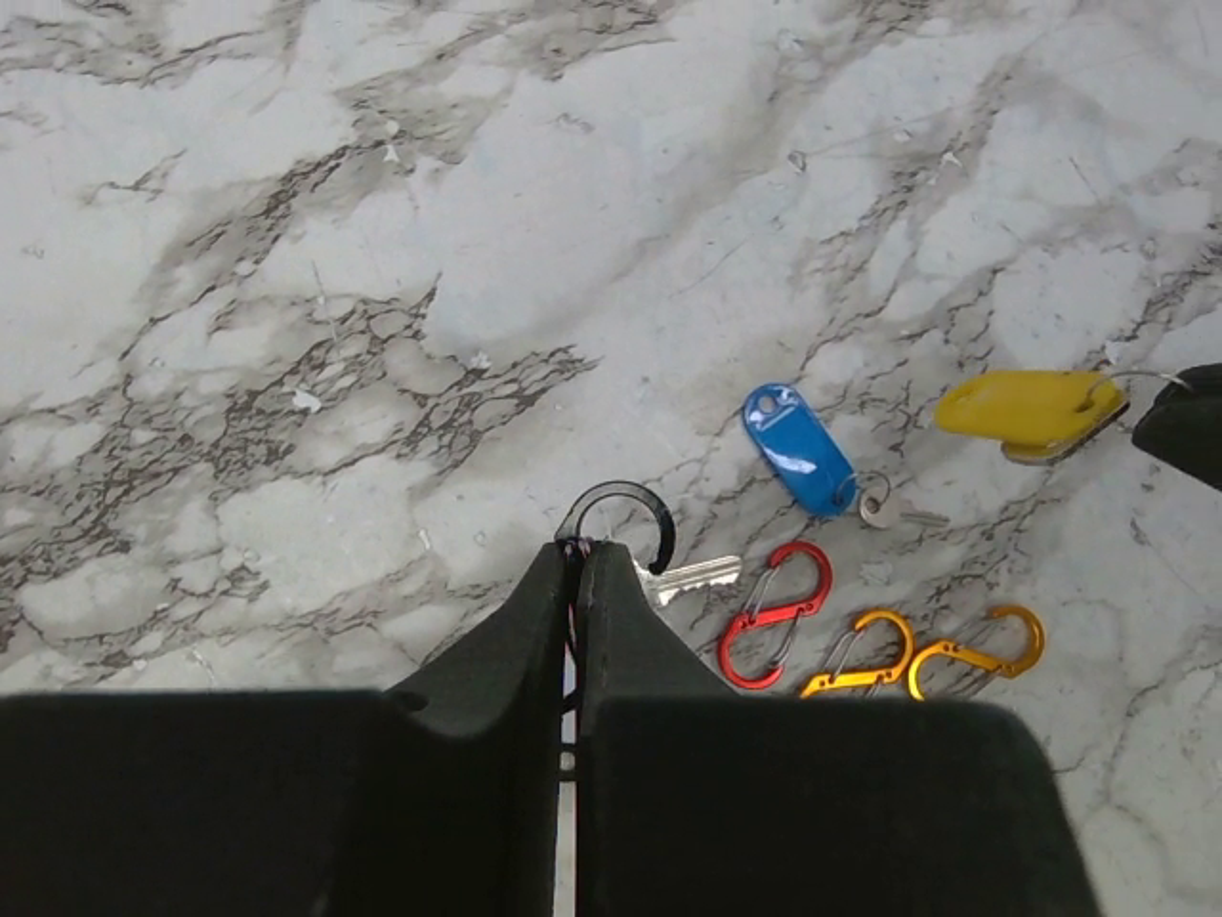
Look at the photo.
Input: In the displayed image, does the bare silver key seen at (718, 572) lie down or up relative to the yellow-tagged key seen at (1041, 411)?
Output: down
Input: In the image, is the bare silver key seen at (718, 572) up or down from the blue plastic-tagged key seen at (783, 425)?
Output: down
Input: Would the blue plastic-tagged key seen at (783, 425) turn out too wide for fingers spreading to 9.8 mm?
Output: Yes.
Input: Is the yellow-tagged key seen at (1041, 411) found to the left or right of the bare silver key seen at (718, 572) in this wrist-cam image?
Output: right
